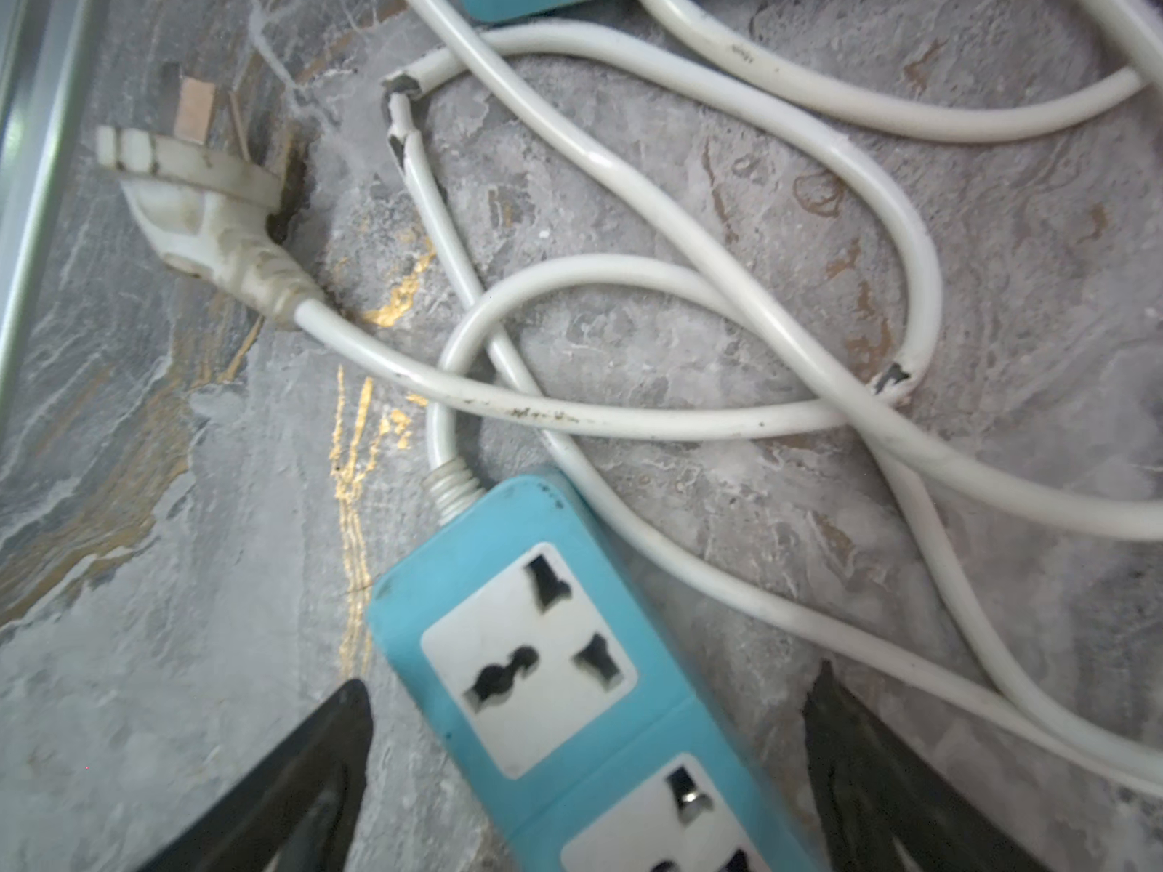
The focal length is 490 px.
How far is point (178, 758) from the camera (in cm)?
12.8
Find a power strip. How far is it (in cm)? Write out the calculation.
Position in the image: (584, 734)
Edge pixels: (479, 796), (679, 664)
Span in pixels = √((679 - 479)² + (796 - 664)²) = 240 px
Actual span ≈ 4.8 cm
Distance = focal length × actual span / span in pixels = 490 × 4.8 / 240 = 9.8 cm
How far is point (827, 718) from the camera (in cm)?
8.6
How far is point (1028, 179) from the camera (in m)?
0.130
